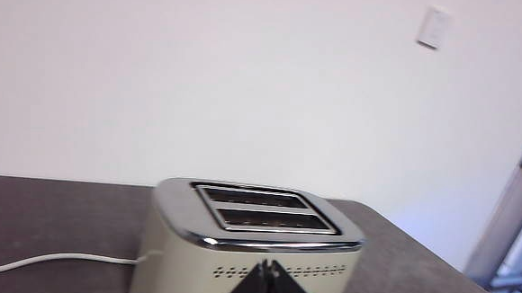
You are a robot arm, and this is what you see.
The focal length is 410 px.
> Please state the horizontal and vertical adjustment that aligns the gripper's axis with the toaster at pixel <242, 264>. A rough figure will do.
left: 2 cm, down: 14 cm
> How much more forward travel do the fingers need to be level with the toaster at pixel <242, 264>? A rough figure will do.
approximately 23 cm
